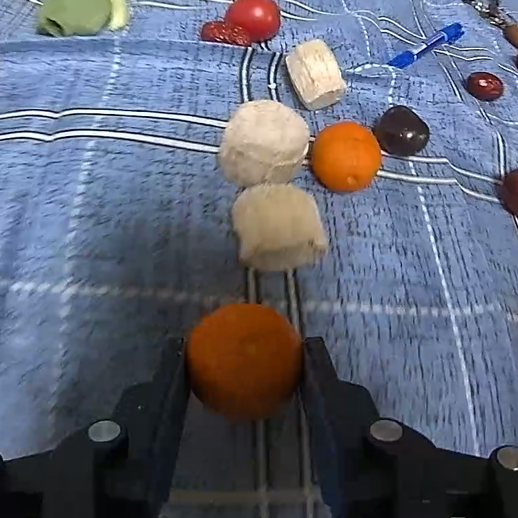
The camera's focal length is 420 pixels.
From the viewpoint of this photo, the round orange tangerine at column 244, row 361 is 10 cm away.
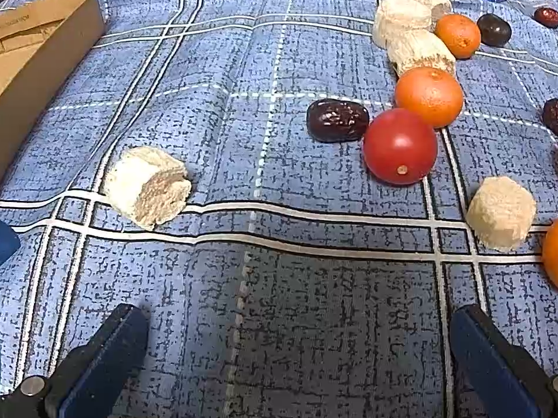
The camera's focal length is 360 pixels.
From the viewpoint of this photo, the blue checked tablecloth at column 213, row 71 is 19 cm away.
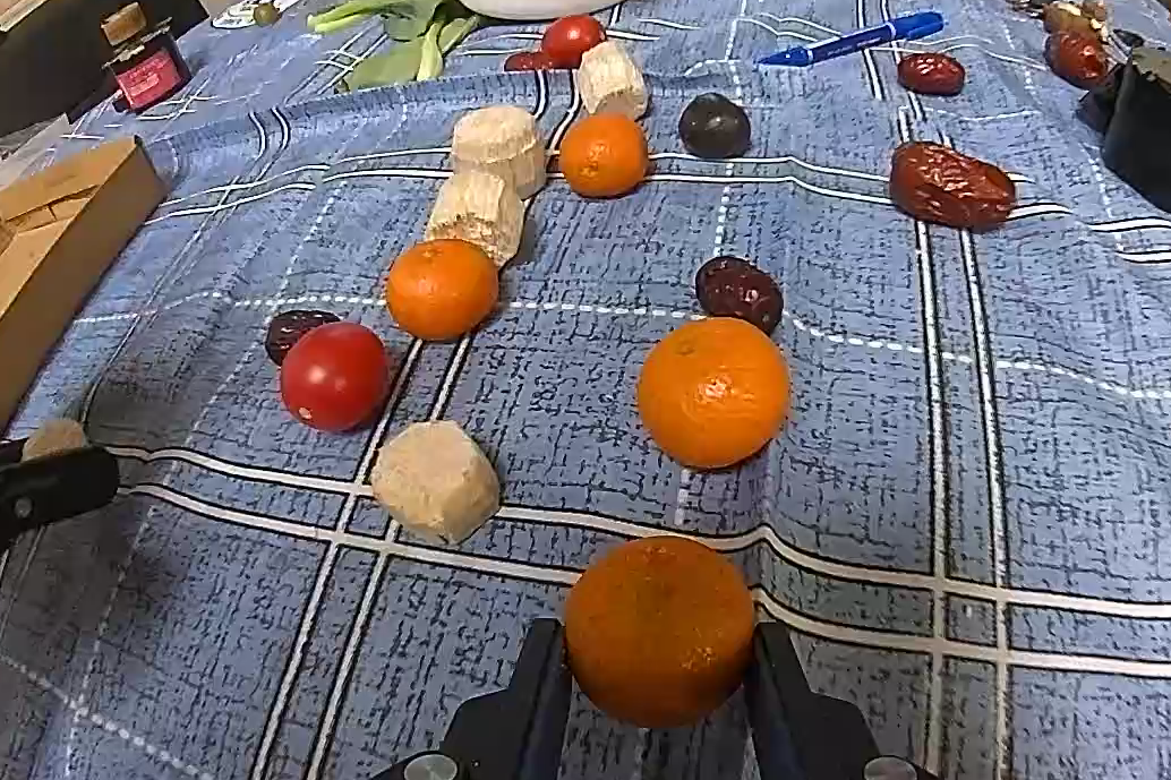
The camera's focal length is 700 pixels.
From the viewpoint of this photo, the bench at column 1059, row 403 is 17 cm away.
